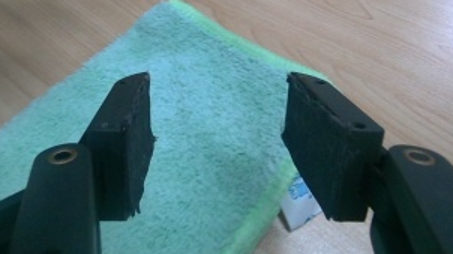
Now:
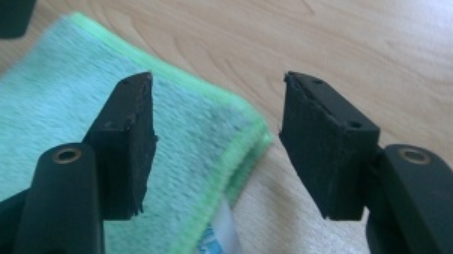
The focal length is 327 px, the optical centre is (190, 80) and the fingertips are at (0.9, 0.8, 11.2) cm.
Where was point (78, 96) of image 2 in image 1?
[177, 66]
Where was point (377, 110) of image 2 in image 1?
[430, 99]
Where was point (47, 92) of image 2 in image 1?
[149, 61]
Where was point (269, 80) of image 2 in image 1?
[335, 68]
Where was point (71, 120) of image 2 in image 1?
[173, 84]
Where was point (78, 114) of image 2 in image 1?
[179, 80]
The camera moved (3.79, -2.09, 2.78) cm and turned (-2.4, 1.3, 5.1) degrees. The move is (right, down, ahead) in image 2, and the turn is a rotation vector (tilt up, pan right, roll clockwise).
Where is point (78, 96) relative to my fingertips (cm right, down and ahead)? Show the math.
Same point in image 1: (177, 66)
Lens distortion: small
Corrected for the turn = (177, 66) rotated by (2.4, -1.3, -5.1) degrees = (168, 54)
Parallax in x = 168 - 78 = 90 px
Pixels from centre = 168 - 190 = -22 px
Depth = (focal length * move right - pixels from centre * move ahead) / parallax = (327 * 3.79 - (-22) * 2.78) / 90 = (1239.33 - (-61.16)) / 90 = 1300.49 / 90 = 14.4 cm
Right of the camera = (x - centre x) * depth / focal length = (78 - 190) * 14.4 / 327 = -4.9 cm
Down from the camera = (y - centre y) * depth / focal length = (96 - 80) * 14.4 / 327 = 0.7 cm
From the fingertips = (right, down, depth) - fingertips = (-4.9, 0.7, 14.4) - (0.9, 0.8, 11.2) = (-5.8, -0.1, 3.2) cm
Would closing now pinch that exact spot? no
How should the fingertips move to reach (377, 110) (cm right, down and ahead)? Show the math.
Same point in image 1: (430, 99)
Lens distortion: small
Corrected for the turn = (430, 99) rotated by (2.4, -1.3, -5.1) degrees = (419, 64)
Parallax in y = 64 - 110 = -46 px
Pixels from centre = 64 - 80 = -16 px
Depth = (focal length * move down - pixels from centre * move ahead) / parallax = (327 * (-2.09) - (-16) * 2.78) / (-46) = (-683.43 - (-44.48)) / (-46) = -638.95 / (-46) = 13.9 cm
Right of the camera = (x - centre x) * depth / focal length = (377 - 190) * 13.9 / 327 = 7.9 cm
Down from the camera = (y - centre y) * depth / focal length = (110 - 80) * 13.9 / 327 = 1.3 cm
From the fingertips = (right, down, depth) - fingertips = (7.9, 1.3, 13.9) - (0.9, 0.8, 11.2) = (7.0, 0.5, 2.7) cm
Would closing now pinch that exact spot? no
